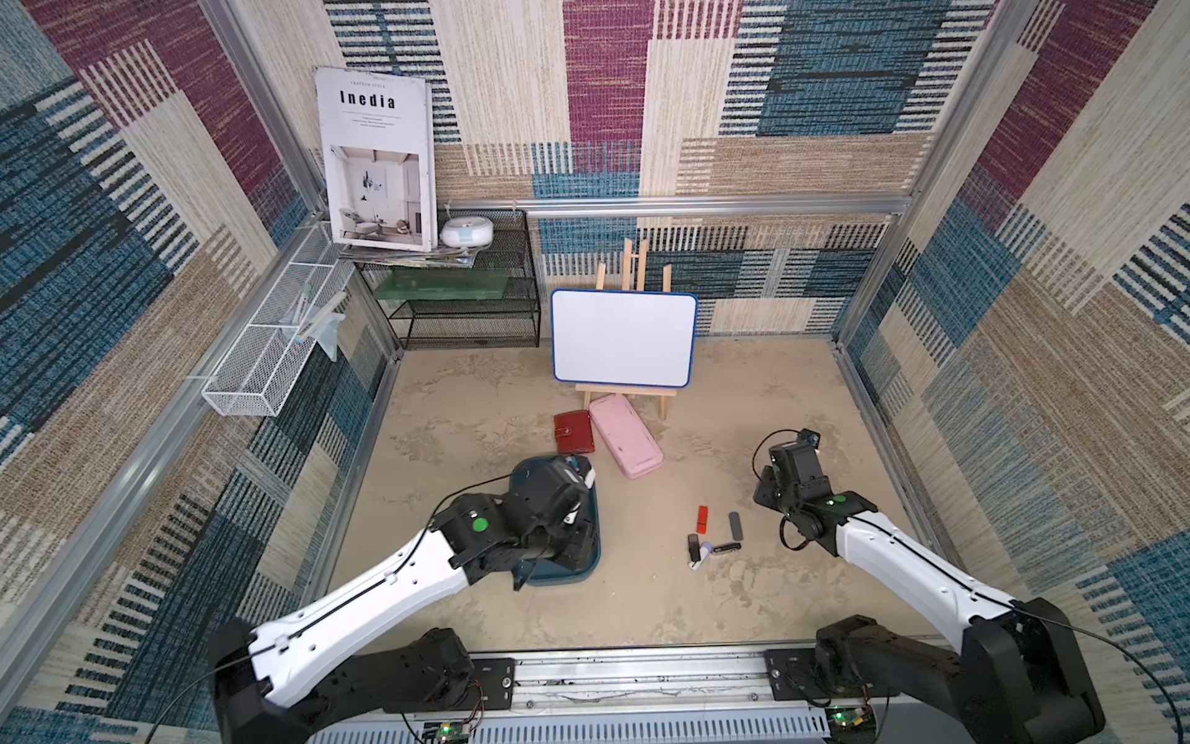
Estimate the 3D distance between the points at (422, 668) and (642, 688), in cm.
35.1
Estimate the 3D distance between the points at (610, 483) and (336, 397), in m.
0.62
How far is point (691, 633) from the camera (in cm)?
80.2
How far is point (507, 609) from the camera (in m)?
0.83
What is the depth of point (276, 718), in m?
0.40
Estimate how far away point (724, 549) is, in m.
0.88
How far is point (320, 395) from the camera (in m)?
0.96
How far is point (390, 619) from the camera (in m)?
0.45
